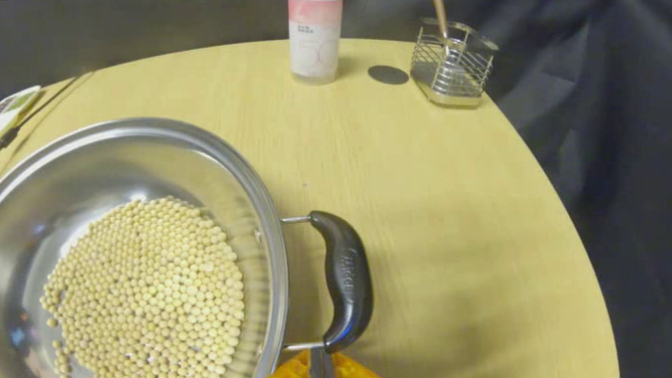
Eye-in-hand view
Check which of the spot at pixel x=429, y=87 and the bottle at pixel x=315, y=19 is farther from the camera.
the spot at pixel x=429, y=87
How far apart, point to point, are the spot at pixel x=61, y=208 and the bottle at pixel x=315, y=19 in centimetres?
approx. 33.1 cm
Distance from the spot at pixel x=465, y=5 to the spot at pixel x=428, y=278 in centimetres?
approx. 48.7 cm
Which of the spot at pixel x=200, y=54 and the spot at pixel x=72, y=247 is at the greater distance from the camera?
the spot at pixel x=200, y=54
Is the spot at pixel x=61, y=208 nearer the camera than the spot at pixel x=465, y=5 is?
yes
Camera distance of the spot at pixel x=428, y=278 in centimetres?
approx. 22.1 cm
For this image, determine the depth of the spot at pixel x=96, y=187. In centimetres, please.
approx. 21.8 cm
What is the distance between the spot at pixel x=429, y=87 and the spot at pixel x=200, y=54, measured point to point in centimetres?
approx. 36.5 cm
